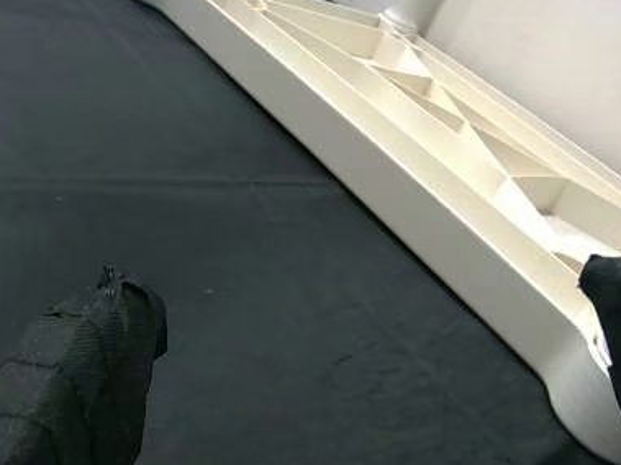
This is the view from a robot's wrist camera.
| estimated 3D distance, the spot at column 226, row 359 to the spot at column 228, row 333 | 1.6 cm |
| depth to the spot at column 228, row 333 | 27.1 cm |
| the spot at column 226, row 359-the spot at column 40, row 457 closer to camera | the spot at column 40, row 457 |
| the spot at column 5, row 244 distance to camera | 25.7 cm |
| larger camera distance the spot at column 382, row 126 or the spot at column 425, row 275 | the spot at column 382, row 126 |
